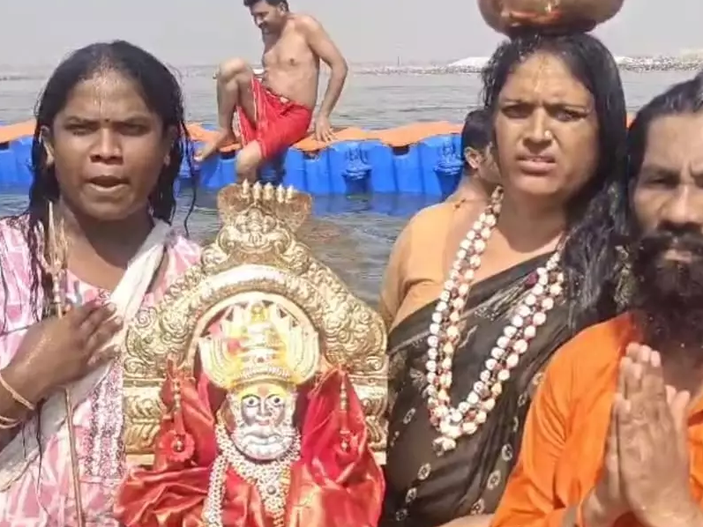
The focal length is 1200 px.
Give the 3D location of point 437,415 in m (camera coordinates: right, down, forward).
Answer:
(0.24, 0.42, 3.37)

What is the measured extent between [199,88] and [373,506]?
3962 cm

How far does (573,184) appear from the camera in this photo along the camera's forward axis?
10.7 ft

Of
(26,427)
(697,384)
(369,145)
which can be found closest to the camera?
(697,384)

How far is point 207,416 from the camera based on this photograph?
10.2ft

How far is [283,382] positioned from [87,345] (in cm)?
52

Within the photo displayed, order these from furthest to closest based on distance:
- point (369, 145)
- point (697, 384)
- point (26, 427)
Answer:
point (369, 145)
point (26, 427)
point (697, 384)

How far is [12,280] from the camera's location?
3127 millimetres

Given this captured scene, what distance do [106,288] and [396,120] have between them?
1974 centimetres

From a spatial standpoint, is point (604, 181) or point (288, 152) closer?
point (604, 181)

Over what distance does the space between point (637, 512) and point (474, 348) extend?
1059mm

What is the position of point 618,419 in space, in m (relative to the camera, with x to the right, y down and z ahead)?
(0.50, 0.30, 2.34)

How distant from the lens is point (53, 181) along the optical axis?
3256mm

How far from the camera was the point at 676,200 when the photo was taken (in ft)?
8.03

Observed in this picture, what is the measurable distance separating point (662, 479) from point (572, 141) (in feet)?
3.67

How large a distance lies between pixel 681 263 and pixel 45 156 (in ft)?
5.60

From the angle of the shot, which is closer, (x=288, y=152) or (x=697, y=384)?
(x=697, y=384)

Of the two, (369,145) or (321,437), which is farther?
(369,145)

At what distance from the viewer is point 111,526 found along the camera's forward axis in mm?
3199

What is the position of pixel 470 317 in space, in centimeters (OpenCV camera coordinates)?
(33, 15, 341)

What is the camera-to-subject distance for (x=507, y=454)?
3.33 metres

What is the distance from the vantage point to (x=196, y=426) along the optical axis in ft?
10.2

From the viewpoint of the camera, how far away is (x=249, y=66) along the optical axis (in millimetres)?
10762
